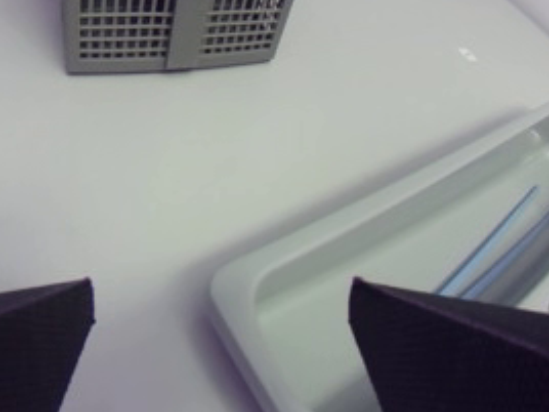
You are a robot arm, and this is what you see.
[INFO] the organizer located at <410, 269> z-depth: 24.4 cm.
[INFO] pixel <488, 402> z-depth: 5.9 cm.
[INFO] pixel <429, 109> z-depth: 34.2 cm.
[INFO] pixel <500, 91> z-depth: 40.1 cm.
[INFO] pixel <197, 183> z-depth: 24.0 cm.
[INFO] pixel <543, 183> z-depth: 33.0 cm.
